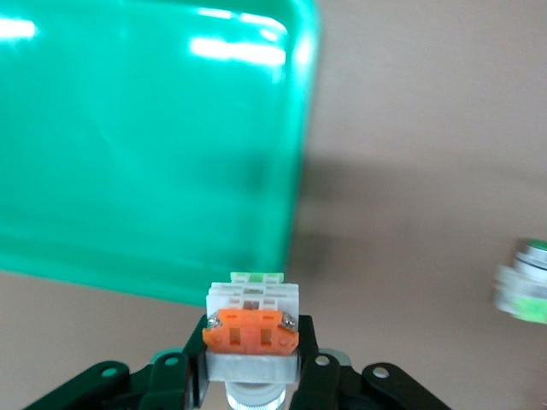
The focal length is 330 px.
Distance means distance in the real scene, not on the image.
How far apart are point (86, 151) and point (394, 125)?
0.262 m

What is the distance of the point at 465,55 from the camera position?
0.789 feet

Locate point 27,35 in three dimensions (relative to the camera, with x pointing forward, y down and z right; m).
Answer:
(0.266, -0.140, -0.200)

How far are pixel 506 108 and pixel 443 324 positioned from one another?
19.2cm

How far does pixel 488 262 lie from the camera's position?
11.19 inches

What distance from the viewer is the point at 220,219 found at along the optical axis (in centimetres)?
29.6

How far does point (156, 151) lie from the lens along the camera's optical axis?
0.284 m

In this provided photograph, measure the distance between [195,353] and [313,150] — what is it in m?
0.188

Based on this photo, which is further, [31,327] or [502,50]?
[31,327]

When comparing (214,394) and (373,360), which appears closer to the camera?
(373,360)

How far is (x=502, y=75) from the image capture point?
0.793 feet

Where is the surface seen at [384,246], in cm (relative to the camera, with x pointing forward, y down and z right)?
(28.9, 3.3, 9.4)

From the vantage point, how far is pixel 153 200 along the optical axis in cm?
29.7

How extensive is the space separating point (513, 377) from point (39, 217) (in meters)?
0.477

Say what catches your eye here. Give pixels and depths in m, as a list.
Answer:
- orange end plate (251,329): 0.127 m

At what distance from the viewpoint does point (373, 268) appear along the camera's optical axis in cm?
29.6

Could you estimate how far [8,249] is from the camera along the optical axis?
30.4cm
